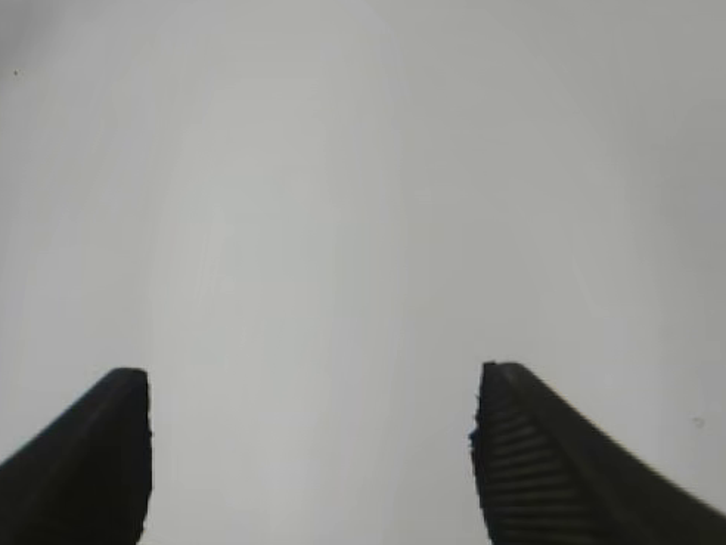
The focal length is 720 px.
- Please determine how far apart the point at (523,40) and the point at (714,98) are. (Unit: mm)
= 110
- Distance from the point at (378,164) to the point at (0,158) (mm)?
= 208
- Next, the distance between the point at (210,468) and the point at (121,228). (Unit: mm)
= 136
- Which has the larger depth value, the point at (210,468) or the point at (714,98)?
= point at (714,98)
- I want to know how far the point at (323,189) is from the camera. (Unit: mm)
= 389
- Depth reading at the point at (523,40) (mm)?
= 432
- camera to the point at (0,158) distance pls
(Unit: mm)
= 392
